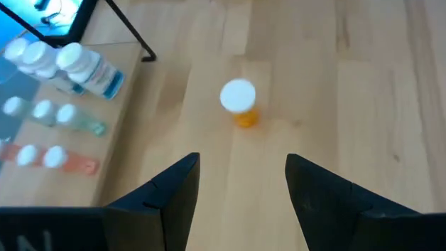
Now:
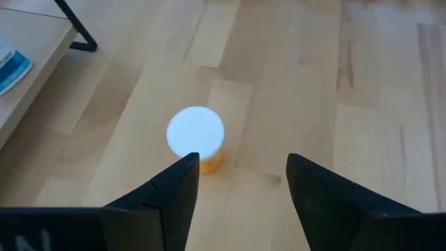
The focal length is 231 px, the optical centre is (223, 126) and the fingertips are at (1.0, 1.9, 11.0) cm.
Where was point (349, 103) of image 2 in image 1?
[347, 61]
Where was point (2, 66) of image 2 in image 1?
[112, 80]
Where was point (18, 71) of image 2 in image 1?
[119, 82]
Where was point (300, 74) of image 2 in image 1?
[307, 47]
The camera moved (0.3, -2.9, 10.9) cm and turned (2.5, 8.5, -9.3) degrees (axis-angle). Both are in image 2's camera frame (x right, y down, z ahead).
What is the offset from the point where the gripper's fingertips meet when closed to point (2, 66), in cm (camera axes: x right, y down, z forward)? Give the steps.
Match in image 1: (112, 80)
Lens distortion: small
Without the rotation = (112, 80) rotated by (-2.5, -8.5, 9.3) degrees = (77, 65)
Parallax in x = 77 - 2 = 75 px
Pixels from centre = 77 - 223 = -146 px
Depth = (focal length × move right - pixels from centre × move ahead) / parallax = (231 × 0.3 - (-146) × 10.9) / 75 = (69.3 - (-1591.4)) / 75 = 1660.7 / 75 = 22.1 cm
Right of the camera ≈ -21.4 cm
Down from the camera ≈ -5.8 cm
From the fingertips = (right, down, depth) - fingertips = (-21.4, -5.8, 22.1) - (1.0, 1.9, 11.0) = (-22.4, -7.7, 11.1) cm
Between the fingers? no
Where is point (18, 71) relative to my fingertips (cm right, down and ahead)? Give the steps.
Match in image 1: (119, 82)
Lens distortion: small
Without the rotation = (119, 82) rotated by (-2.5, -8.5, 9.3) degrees = (85, 69)
Parallax in x = 85 - 18 = 67 px
Pixels from centre = 85 - 223 = -138 px
Depth = (focal length × move right - pixels from centre × move ahead) / parallax = (231 × 0.3 - (-138) × 10.9) / 67 = (69.3 - (-1504.2)) / 67 = 1573.5 / 67 = 23.5 cm
Right of the camera ≈ -21.2 cm
Down from the camera ≈ -5.6 cm
From the fingertips = (right, down, depth) - fingertips = (-21.2, -5.6, 23.5) - (1.0, 1.9, 11.0) = (-22.2, -7.5, 12.5) cm
Between the fingers? no
